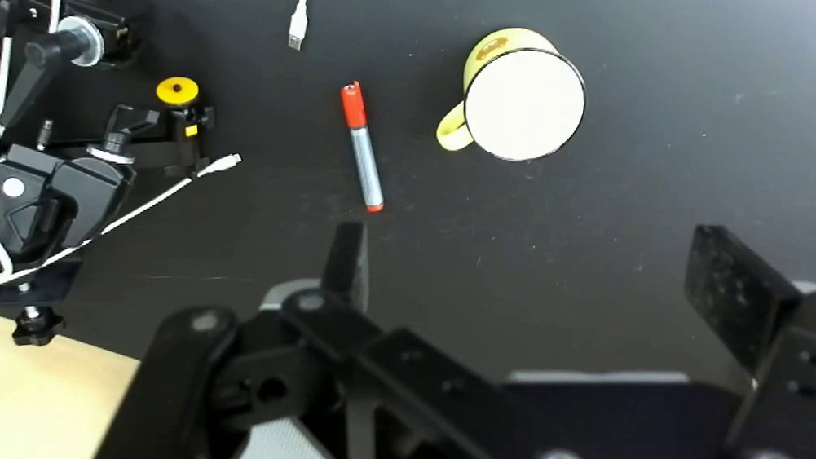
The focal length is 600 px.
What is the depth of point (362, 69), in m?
0.547
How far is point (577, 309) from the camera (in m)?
0.683
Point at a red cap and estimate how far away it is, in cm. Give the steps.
Pixel: (352, 90)
Opposite edges: (349, 84), (358, 127)
Size in pixels = sqrt((358 - 349)**2 + (127 - 84)**2) = 44 px
True size ~ 4.0 cm
Depth = focal length * true size / size in pixels = 600 * 4.0 / 44 = 54.5 cm
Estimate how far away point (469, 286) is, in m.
0.667
